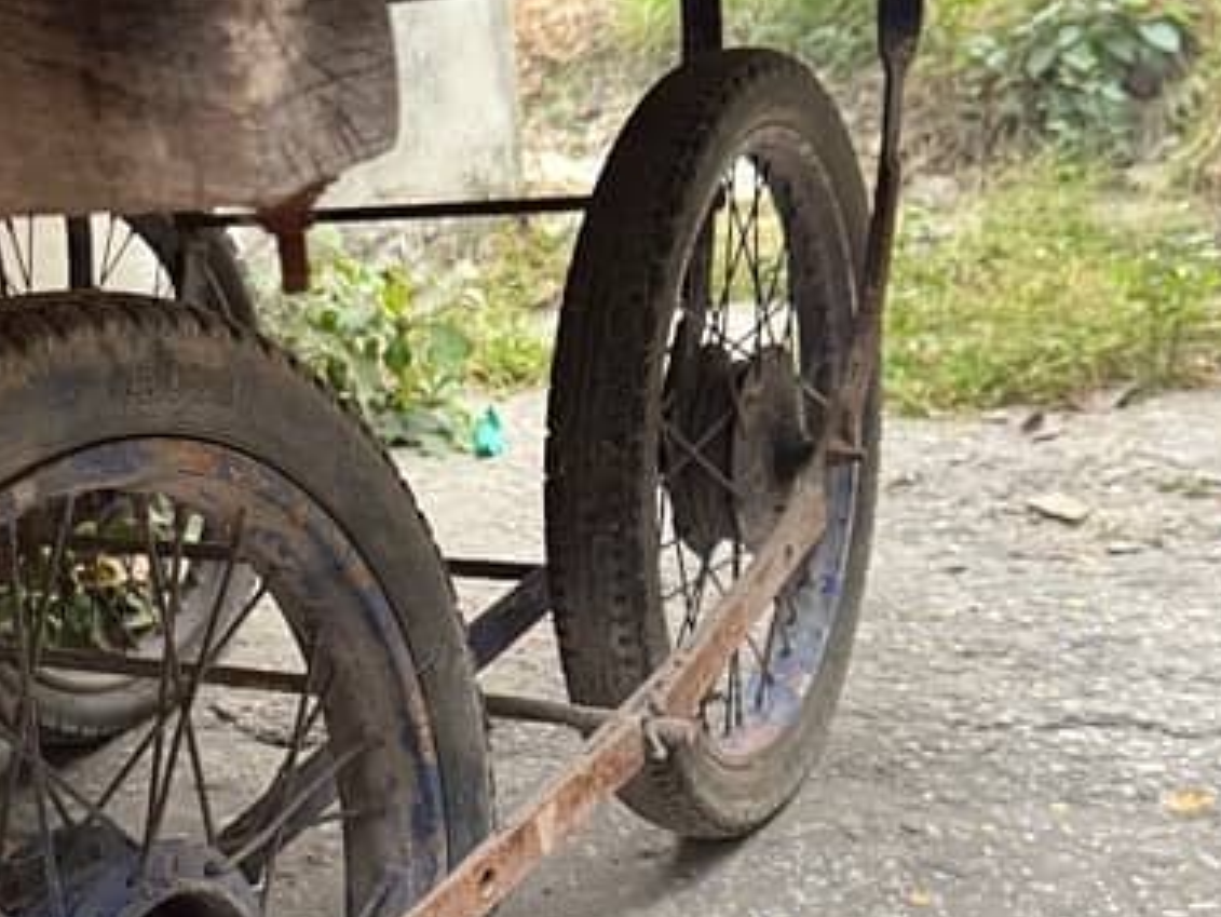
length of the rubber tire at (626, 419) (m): 0.51
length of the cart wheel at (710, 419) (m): 0.57
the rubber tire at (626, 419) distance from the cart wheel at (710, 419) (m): 0.20
